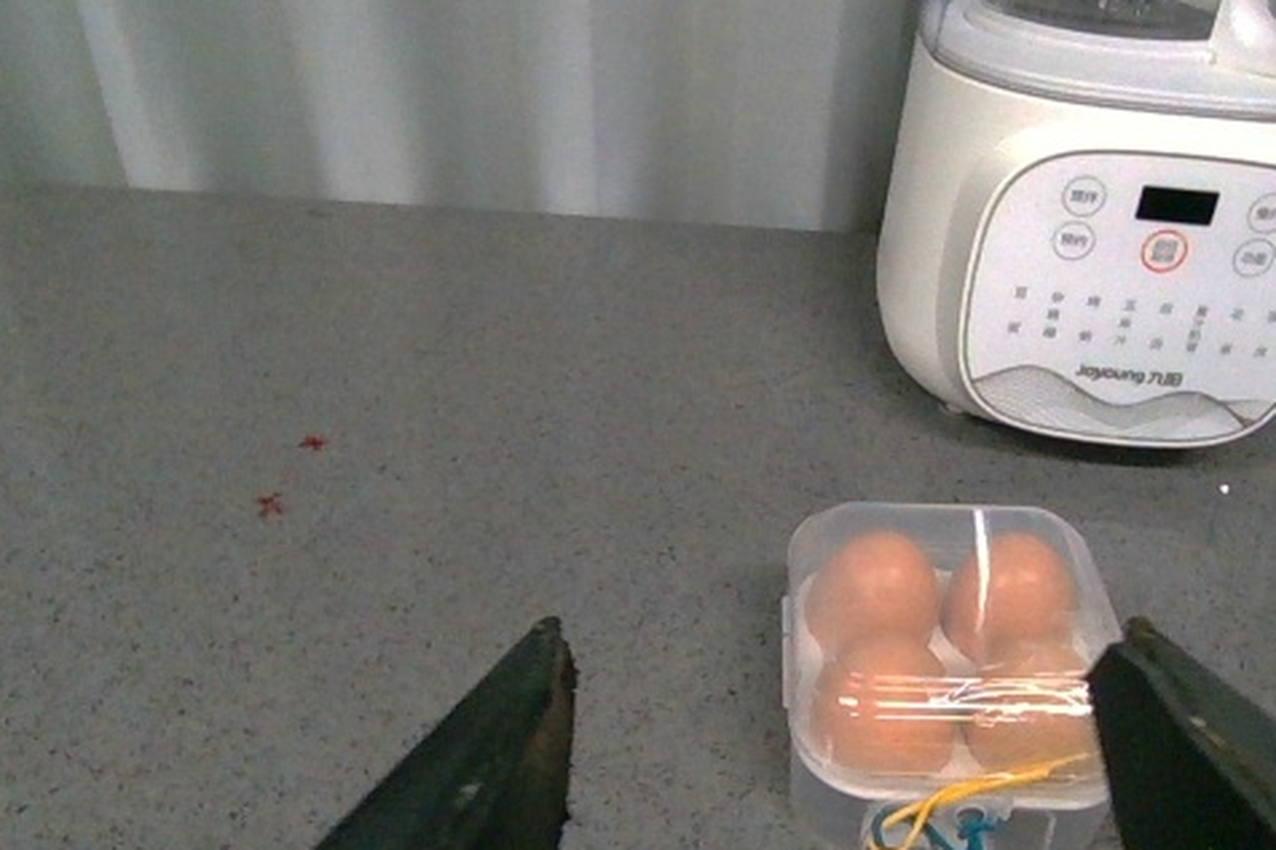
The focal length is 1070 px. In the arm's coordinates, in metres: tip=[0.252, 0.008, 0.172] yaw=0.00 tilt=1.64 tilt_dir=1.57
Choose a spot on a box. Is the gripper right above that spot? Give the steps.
Box: at (944, 628)
Going straight down, the gripper lands: below the image
Gap right in the image ≈ 0.063 m
Gap up in the image ≈ 0.192 m
Image right, in the arm's axes = (cos(yaw), sin(yaw)) = (cos(0.00), sin(0.00)) = (1.000, 0.000)
Image up, in the arm's axes = (-sin(yaw), cos(yaw)) = (0.000, 1.000)
Move = gap right × image right + gap up × image up = 0.063 × (1.000, 0.000) + 0.192 × (0.000, 1.000) = (0.063, 0.192) m
New position = tip + move = (0.252, 0.008) + (0.063, 0.192) = (0.315, 0.200) m
Length of the move = √(0.063² + 0.192²) = 0.202 m
Lined up (within 0.02 m)? 0.202 ≥ 0.02, so no
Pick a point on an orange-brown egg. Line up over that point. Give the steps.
Orange-brown egg: at (875, 588)
Going straight down, the gripper lands: below the image
Gap right in the image ≈ 0.040 m
Gap up in the image ≈ 0.194 m
Image right, in the arm's axes = (cos(yaw), sin(yaw)) = (cos(0.00), sin(0.00)) = (1.000, 0.000)
Image up, in the arm's axes = (-sin(yaw), cos(yaw)) = (0.000, 1.000)
Move = gap right × image right + gap up × image up = 0.040 × (1.000, 0.000) + 0.194 × (0.000, 1.000) = (0.040, 0.194) m
New position = tip + move = (0.252, 0.008) + (0.040, 0.194) = (0.292, 0.202) m
Length of the move = √(0.040² + 0.194²) = 0.198 m
Lined up already (within 0.02 m)? 0.198 ≥ 0.02, so no
